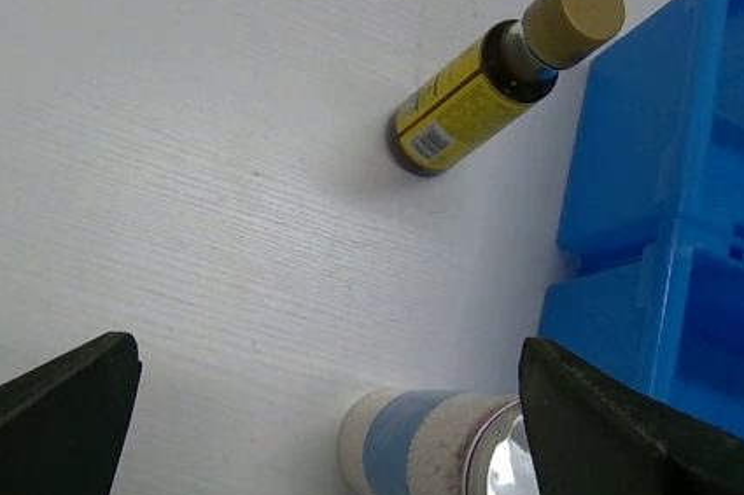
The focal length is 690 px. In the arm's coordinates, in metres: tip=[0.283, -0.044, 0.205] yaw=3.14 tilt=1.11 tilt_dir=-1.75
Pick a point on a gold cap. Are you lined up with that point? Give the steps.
Gold cap: pixel (575, 18)
Spot straight below the gripper: (201, 383)
Offset right in the image ≈ 0.103 m
Offset up in the image ≈ 0.124 m
Image right, in the arm's axes = (cos(yaw), sin(yaw)) = (cos(3.14), sin(3.14)) = (-1.000, 0.002)
Image up, in the arm's axes = (-sin(yaw), cos(yaw)) = (-0.002, -1.000)
Move = offset right × image right + offset up × image up = 0.103 × (-1.000, 0.002) + 0.124 × (-0.002, -1.000) = (-0.103, -0.124) m
New position = tip + move = (0.283, -0.044) + (-0.103, -0.124) = (0.180, -0.168) m
Distance to move = √((-0.103)² + (-0.124)²) = 0.161 m
Lined up (within 0.02 m)? 0.161 ≥ 0.02, so no
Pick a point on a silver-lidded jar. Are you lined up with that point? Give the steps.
Silver-lidded jar: pixel (477, 460)
Spot straight below the gripper: (201, 383)
Offset right in the image ≈ 0.067 m
Offset up in the image ≈ -0.028 m
Image right, in the arm's axes = (cos(yaw), sin(yaw)) = (cos(3.14), sin(3.14)) = (-1.000, 0.002)
Image up, in the arm's axes = (-sin(yaw), cos(yaw)) = (-0.002, -1.000)
Move = offset right × image right + offset up × image up = 0.067 × (-1.000, 0.002) + (-0.028) × (-0.002, -1.000) = (-0.067, 0.028) m
New position = tip + move = (0.283, -0.044) + (-0.067, 0.028) = (0.216, -0.016) m
Distance to move = √((-0.067)² + 0.028²) = 0.073 m
Lined up (within 0.02 m)? 0.073 ≥ 0.02, so no
